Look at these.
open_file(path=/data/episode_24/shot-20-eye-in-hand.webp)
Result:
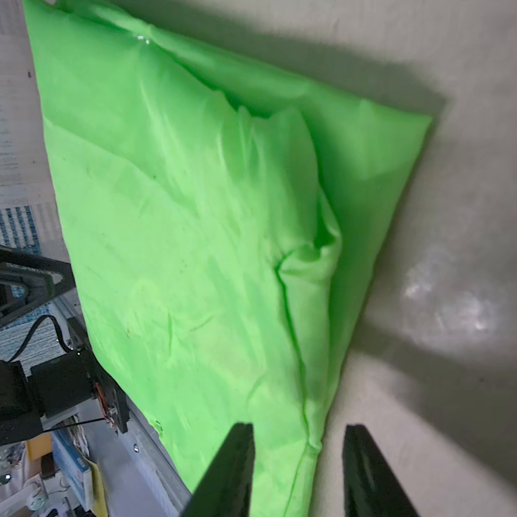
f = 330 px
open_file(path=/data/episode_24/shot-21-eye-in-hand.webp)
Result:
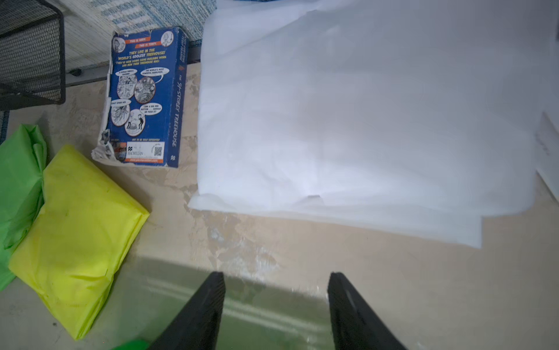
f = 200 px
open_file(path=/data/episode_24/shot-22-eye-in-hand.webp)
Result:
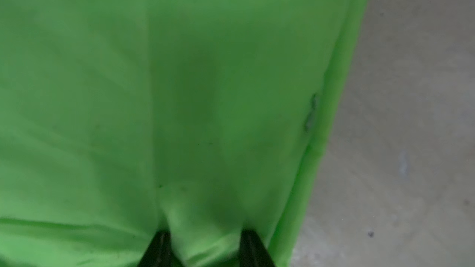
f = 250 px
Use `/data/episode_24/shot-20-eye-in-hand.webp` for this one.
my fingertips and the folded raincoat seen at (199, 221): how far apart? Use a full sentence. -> The gap between the jaw tips and the folded raincoat seen at (199, 221) is about 2.8 inches.
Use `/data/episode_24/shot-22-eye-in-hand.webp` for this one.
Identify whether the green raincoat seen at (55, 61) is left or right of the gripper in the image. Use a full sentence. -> Aligning the TCP with the green raincoat seen at (55, 61) requires a shift to the left.
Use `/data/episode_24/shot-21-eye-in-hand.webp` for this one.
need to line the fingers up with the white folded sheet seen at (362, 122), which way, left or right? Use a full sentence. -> Relative to the end effector, the white folded sheet seen at (362, 122) falls on the right.
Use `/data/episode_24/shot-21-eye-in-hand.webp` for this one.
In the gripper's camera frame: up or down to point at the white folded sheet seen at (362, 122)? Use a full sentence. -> In the camera picture, the vertical way to aim at the white folded sheet seen at (362, 122) is up.
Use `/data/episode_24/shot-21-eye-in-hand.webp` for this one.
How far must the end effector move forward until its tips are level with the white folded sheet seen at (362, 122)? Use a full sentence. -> The approach depth from the fingertips to the white folded sheet seen at (362, 122) is about 4.8 inches.
